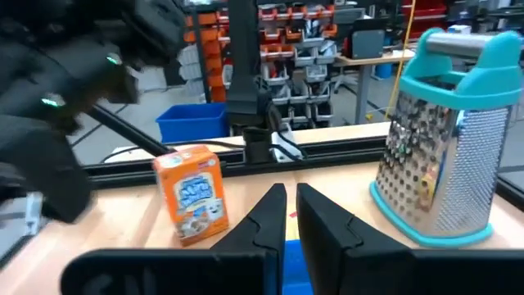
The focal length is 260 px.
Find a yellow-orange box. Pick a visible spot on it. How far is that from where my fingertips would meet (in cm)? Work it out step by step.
Where the fingertips would meet: pixel (289, 193), depth: about 10.9 cm
Yellow-orange box: pixel (186, 168), depth: about 32.4 cm
Forward = object depth - fingertip depth = 32.4 - 10.9 = 21.5 cm
Right of the fingertips: about -10.5 cm
Down from the fingertips: about 0.6 cm
Straight-line distance = sqrt(forward^2 + right^2 + down^2) = sqrt(21.5^2 + (-10.5)^2 + 0.6^2) = 23.9 cm
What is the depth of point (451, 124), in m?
0.28
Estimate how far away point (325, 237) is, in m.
0.07
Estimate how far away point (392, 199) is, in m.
0.38
